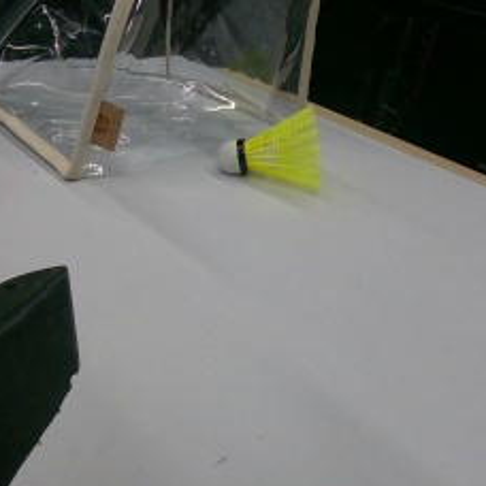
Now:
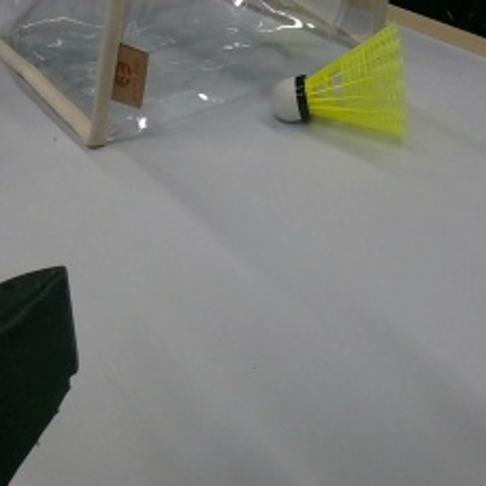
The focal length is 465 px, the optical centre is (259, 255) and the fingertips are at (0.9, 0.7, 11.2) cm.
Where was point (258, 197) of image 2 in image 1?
[208, 222]
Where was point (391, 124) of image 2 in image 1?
[309, 179]
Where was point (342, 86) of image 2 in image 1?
[272, 147]
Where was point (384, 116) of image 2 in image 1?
[304, 171]
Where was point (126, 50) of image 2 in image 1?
[107, 106]
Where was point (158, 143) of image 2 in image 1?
[126, 182]
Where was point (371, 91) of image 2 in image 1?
[294, 152]
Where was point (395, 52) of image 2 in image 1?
[312, 125]
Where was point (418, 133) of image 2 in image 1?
[330, 188]
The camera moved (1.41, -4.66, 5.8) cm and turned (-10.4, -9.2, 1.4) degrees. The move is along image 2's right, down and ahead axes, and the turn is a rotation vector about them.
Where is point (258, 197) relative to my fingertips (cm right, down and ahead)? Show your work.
Same point in image 1: (208, 222)
Lens distortion: small
Corrected for the turn = (208, 222) rotated by (10.4, 9.2, -1.4) degrees = (281, 136)
Disparity in y = 136 - 197 = -61 px
Pixels from centre = 136 - 255 = -119 px
Depth = (focal length * move down - pixels from centre * move ahead) / disparity = (465 * (-4.66) - (-119) * 5.8) / (-61) = (-2166.9 - (-690.2)) / (-61) = -1476.7 / (-61) = 24.2 cm
Right of the camera = (x - centre x) * depth / focal length = (258 - 259) * 24.2 / 465 = -0.1 cm
Down from the camera = (y - centre y) * depth / focal length = (197 - 255) * 24.2 / 465 = -3.0 cm
Offset = (right, down, depth) - fingertips = (-0.1, -3.0, 24.2) - (0.9, 0.7, 11.2) = (-1.0, -3.7, 13.0) cm
Would closing now pinch that exact spot? no
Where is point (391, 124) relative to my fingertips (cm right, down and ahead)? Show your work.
Same point in image 1: (309, 179)
Lens distortion: small
Corrected for the turn = (309, 179) rotated by (10.4, 9.2, -1.4) degrees = (388, 82)
Disparity in y = 82 - 124 = -42 px
Pixels from centre = 82 - 255 = -173 px
Depth = (focal length * move down - pixels from centre * move ahead) / disparity = (465 * (-4.66) - (-173) * 5.8) / (-42) = (-2166.9 - (-1003.4)) / (-42) = -1163.5 / (-42) = 27.7 cm
Right of the camera = (x - centre x) * depth / focal length = (391 - 259) * 27.7 / 465 = 7.9 cm
Down from the camera = (y - centre y) * depth / focal length = (124 - 255) * 27.7 / 465 = -7.8 cm
Offset = (right, down, depth) - fingertips = (7.9, -7.8, 27.7) - (0.9, 0.7, 11.2) = (7.0, -8.5, 16.5) cm
Would closing now pinch that exact spot? no
